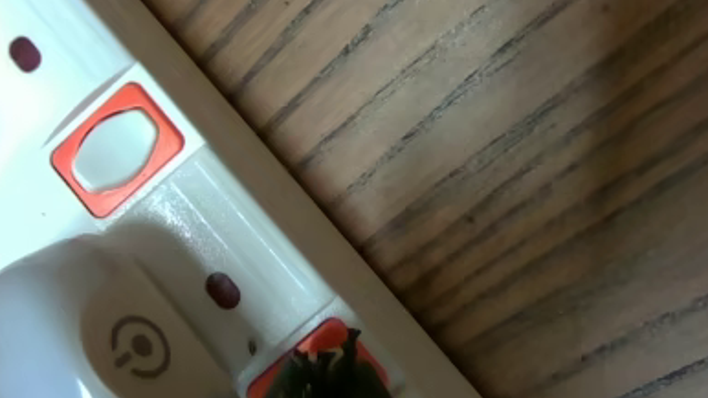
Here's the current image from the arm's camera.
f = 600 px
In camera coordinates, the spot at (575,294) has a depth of four inches.
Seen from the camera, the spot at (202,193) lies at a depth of four inches.
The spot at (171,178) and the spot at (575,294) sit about three inches from each other.
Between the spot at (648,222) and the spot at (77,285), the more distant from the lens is the spot at (648,222).
